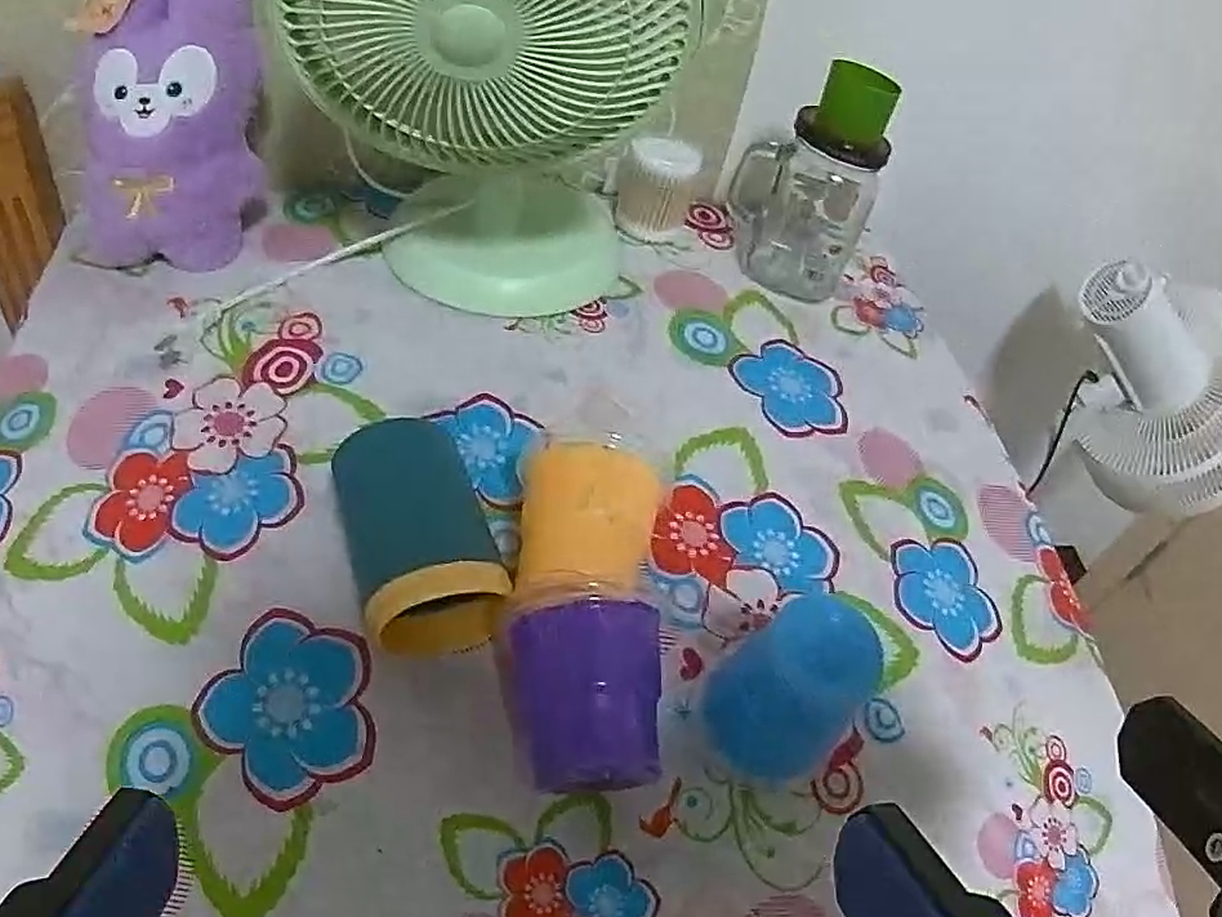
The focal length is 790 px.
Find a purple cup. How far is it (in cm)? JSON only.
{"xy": [583, 680], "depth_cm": 31.1}
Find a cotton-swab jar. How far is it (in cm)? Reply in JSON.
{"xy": [655, 178], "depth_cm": 53.4}
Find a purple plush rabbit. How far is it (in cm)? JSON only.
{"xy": [168, 85], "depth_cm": 41.7}
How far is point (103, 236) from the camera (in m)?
0.486
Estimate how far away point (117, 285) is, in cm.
50.4
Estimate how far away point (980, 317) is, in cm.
77.2
